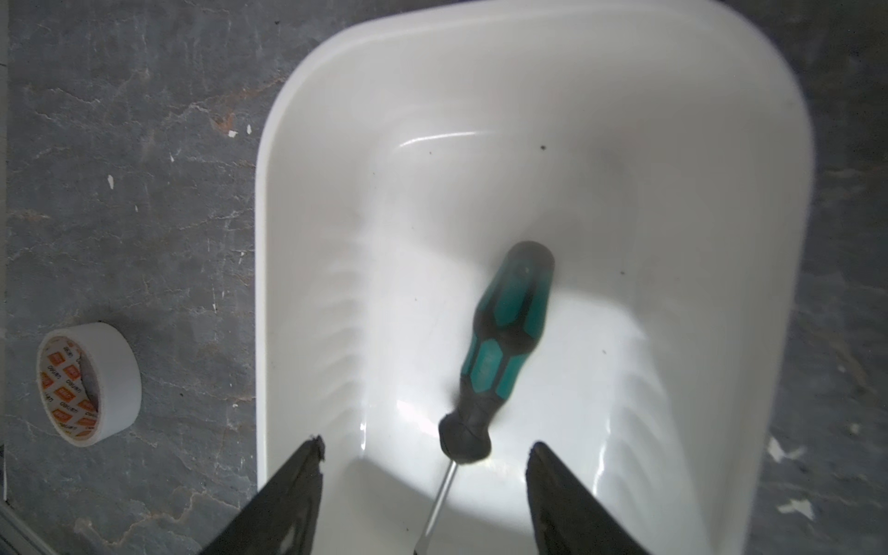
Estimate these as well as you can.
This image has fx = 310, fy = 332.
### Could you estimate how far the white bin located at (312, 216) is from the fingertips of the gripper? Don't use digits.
ten centimetres

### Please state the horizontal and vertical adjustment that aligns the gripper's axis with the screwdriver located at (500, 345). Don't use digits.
right: three centimetres, up: zero centimetres

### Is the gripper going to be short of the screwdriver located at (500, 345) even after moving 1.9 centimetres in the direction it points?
yes

